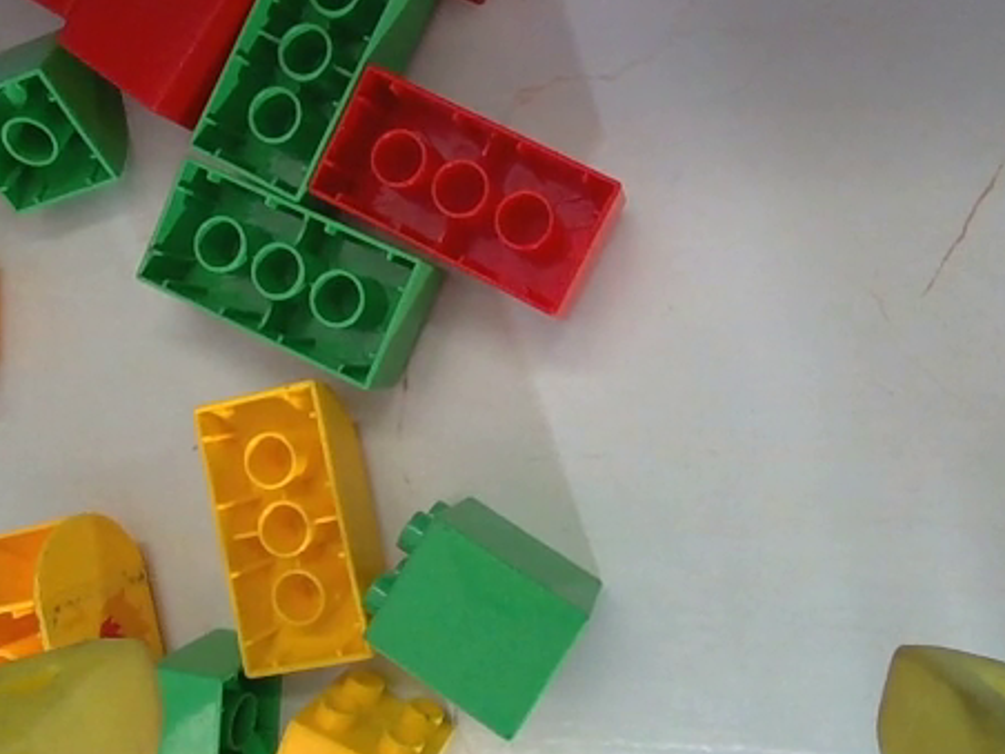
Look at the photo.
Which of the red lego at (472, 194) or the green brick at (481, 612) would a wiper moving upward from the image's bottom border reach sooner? the green brick
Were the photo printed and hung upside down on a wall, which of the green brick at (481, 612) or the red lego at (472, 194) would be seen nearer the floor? the red lego
